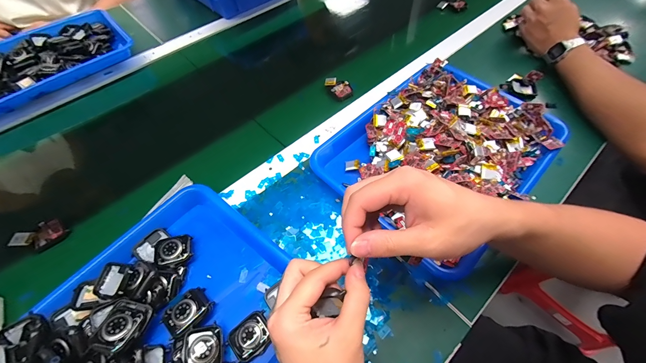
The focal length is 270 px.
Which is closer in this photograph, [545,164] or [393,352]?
[393,352]

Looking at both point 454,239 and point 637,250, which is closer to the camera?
point 454,239

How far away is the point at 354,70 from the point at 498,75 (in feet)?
3.037

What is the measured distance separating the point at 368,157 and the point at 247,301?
255mm

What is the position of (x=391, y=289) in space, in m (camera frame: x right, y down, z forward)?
(0.081, 0.128, 0.324)

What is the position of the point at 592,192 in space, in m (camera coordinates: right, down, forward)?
(0.577, 0.023, 0.587)

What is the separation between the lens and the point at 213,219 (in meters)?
0.373

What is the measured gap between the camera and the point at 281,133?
1.831 feet

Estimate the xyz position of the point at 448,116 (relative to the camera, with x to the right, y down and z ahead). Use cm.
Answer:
(18.5, -9.5, 40.2)

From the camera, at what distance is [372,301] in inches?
12.53

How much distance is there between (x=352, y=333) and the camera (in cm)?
20.2

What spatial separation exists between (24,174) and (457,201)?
153.6 cm

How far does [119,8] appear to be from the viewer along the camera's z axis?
0.708 metres

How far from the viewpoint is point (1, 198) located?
3.325ft

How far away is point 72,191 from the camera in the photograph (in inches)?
49.81

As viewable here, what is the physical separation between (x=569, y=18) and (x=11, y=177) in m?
1.715

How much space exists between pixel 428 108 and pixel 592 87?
0.261 metres

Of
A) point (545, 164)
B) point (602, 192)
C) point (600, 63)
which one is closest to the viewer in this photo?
point (545, 164)

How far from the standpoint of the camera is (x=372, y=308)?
314mm

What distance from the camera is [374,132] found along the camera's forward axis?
414 millimetres

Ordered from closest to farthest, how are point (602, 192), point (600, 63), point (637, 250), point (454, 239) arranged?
point (454, 239)
point (637, 250)
point (600, 63)
point (602, 192)

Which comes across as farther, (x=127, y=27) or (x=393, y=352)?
(x=127, y=27)

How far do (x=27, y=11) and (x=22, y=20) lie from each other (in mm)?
30
